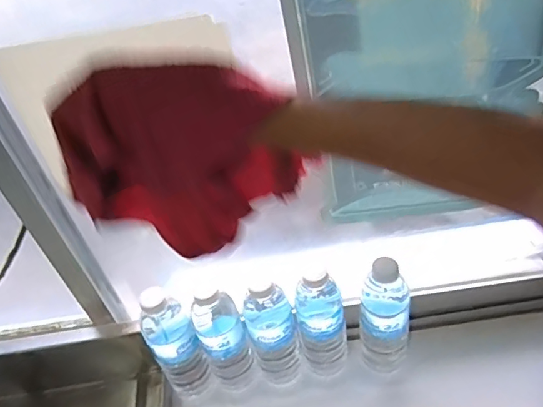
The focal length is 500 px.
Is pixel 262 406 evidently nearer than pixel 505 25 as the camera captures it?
No

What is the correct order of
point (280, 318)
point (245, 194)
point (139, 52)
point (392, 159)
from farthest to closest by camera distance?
point (280, 318), point (245, 194), point (139, 52), point (392, 159)

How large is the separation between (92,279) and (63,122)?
0.774 feet

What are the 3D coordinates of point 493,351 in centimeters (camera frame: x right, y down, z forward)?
(29.2, 19.5, 65.5)

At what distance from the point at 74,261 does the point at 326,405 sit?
36.5 centimetres

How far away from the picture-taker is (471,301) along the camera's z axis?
0.70 m

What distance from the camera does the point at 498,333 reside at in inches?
26.19

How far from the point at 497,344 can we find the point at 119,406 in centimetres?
55.7

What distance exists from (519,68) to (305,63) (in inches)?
8.01

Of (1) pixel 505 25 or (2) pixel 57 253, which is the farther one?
(2) pixel 57 253

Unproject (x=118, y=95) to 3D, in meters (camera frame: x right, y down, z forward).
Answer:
(-0.131, -0.092, 0.427)

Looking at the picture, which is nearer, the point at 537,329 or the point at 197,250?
the point at 197,250

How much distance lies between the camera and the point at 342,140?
396 millimetres

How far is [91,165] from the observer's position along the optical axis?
0.46 metres

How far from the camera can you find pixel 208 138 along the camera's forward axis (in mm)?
452

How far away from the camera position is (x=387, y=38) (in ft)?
1.41

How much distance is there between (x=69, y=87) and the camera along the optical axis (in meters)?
0.44

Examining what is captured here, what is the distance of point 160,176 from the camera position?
1.567 ft

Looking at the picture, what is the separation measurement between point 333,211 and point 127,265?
311mm

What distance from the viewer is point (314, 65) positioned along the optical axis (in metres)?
0.45

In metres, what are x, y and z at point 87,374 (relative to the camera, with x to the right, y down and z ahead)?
(-0.244, 0.228, 0.663)

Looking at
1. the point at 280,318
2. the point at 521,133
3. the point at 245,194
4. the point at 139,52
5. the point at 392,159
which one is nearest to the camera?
the point at 521,133

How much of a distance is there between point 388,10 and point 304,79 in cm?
9.2
